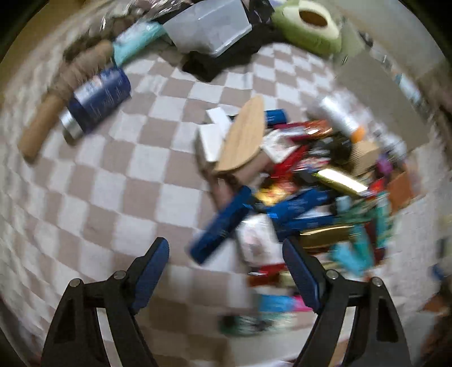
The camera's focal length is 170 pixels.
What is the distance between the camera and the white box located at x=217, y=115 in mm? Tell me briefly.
169mm from the camera.
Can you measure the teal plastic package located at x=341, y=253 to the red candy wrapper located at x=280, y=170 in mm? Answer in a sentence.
The distance is about 126mm.
